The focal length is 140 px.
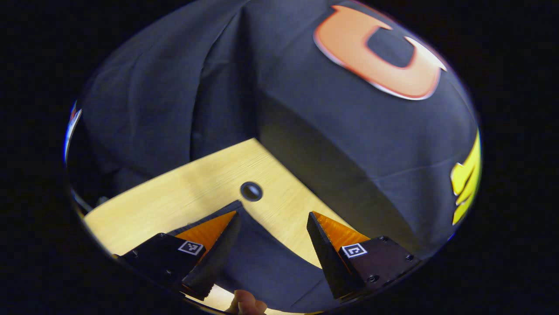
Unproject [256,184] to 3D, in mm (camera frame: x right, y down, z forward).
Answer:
(-62, 80, 386)

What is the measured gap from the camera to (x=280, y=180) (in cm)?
44.1

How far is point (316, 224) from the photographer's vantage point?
11.1 centimetres

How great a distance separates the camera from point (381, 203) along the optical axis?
0.850 feet

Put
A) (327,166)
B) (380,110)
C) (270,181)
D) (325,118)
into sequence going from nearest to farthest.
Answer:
(380,110) → (325,118) → (327,166) → (270,181)

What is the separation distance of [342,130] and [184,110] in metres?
0.525

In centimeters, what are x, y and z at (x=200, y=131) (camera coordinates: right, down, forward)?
(-33.7, -14.0, 53.2)

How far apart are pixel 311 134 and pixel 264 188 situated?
21.6 cm

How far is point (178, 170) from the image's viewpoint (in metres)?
0.298

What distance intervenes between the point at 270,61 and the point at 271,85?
2.84 inches

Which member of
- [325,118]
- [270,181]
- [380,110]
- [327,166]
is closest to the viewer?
[380,110]

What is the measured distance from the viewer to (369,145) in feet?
0.749

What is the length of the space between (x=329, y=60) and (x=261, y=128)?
0.271 metres

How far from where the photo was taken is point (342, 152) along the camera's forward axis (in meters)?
0.268

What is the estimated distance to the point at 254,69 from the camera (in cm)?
27.4

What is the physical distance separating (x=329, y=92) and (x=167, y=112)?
53.1 cm

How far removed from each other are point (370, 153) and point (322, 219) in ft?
0.647

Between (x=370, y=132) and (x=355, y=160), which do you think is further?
(x=355, y=160)

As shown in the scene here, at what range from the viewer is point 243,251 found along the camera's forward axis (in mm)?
229

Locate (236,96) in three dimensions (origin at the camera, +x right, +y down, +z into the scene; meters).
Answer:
(-0.123, -0.211, 0.364)

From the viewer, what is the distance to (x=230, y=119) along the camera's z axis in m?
0.447

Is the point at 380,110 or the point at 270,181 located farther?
the point at 270,181

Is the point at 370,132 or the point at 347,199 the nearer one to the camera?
the point at 370,132
